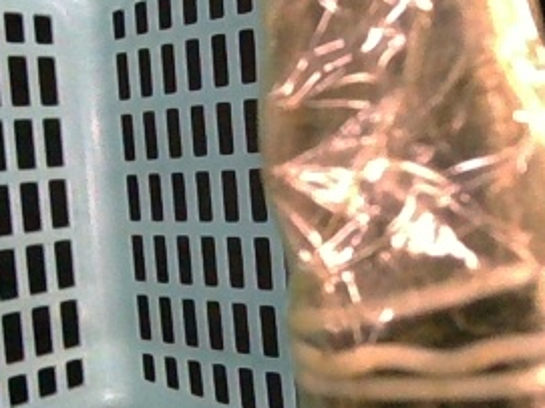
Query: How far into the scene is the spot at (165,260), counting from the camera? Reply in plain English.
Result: About 34.1 centimeters from the camera.
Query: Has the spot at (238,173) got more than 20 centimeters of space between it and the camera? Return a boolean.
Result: true
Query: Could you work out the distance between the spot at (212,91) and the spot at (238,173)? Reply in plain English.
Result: Approximately 3.4 centimeters.
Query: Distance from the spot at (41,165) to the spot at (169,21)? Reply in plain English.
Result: Approximately 8.5 centimeters.
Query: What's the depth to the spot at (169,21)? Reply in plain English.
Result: 32.4 centimeters or so.
